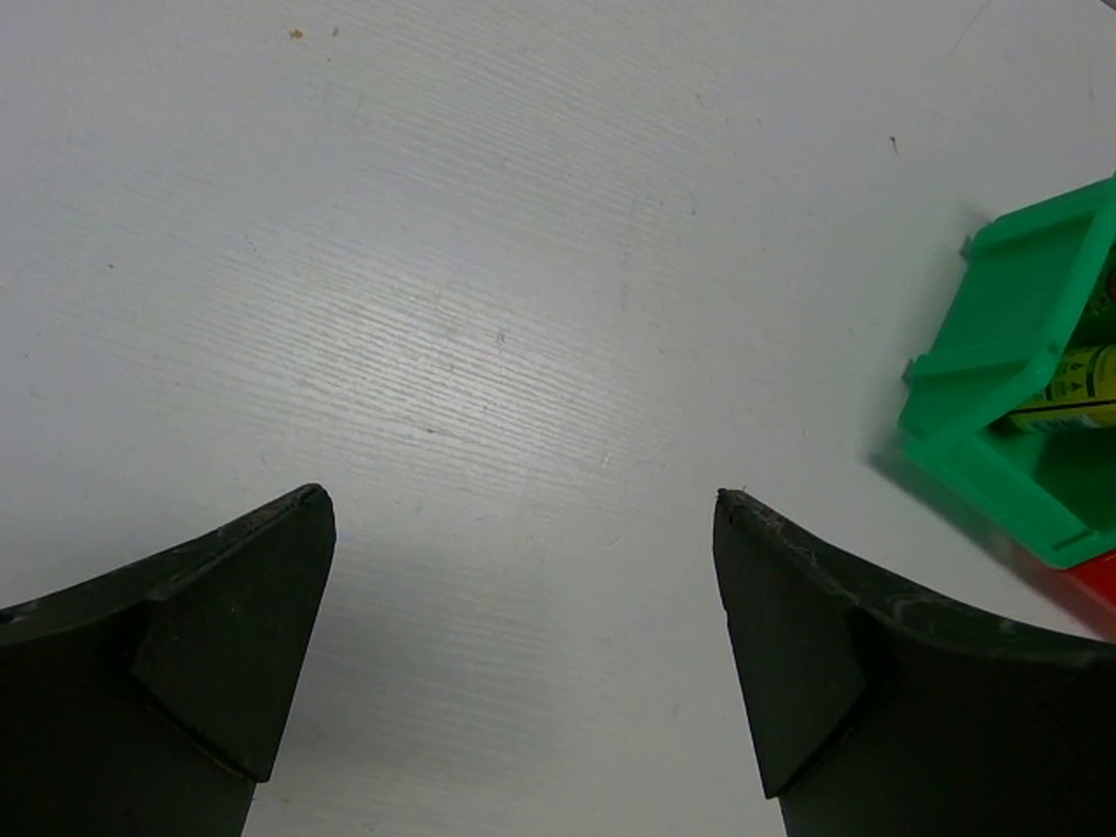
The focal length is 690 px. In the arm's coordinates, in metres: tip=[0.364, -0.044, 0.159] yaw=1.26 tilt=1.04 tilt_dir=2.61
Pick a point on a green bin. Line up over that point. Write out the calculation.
Green bin: at (1036, 260)
Where the gripper would land: (412, 503)
Error right in the image ≈ 0.302 m
Error up in the image ≈ 0.122 m
Image right, in the arm's axes = (cos(yaw), sin(yaw)) = (cos(1.26), sin(1.26)) = (0.306, 0.952)
Image up, in the arm's axes = (-sin(yaw), cos(yaw)) = (-0.952, 0.306)
Move = error right × image right + error up × image up = 0.302 × (0.306, 0.952) + 0.122 × (-0.952, 0.306) = (-0.024, 0.325) m
New position = tip + move = (0.364, -0.044) + (-0.024, 0.325) = (0.340, 0.281) m
Length of the move = √((-0.024)² + 0.325²) = 0.326 m
Lined up before the move (within 0.02 m)? 0.326 ≥ 0.02, so no
